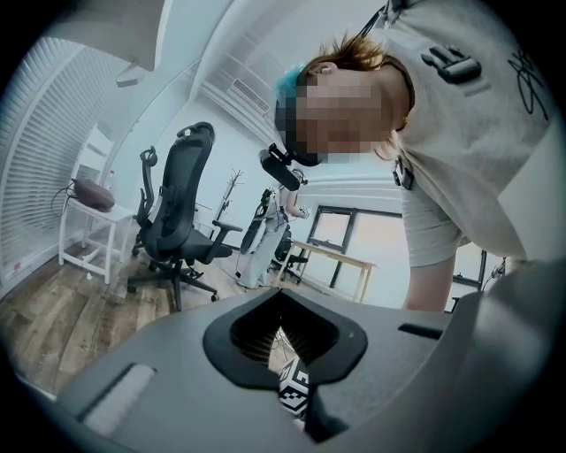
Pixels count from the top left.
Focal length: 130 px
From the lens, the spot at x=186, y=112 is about 1.8 m away.
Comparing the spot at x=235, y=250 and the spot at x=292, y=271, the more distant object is the spot at x=235, y=250.
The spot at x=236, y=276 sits 1.6 m from the camera.
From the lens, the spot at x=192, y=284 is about 0.8 m away.
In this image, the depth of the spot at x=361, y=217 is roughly 2.5 m.
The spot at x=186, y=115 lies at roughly 1.8 m from the camera.
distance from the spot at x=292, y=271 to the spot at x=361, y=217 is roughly 1.8 m
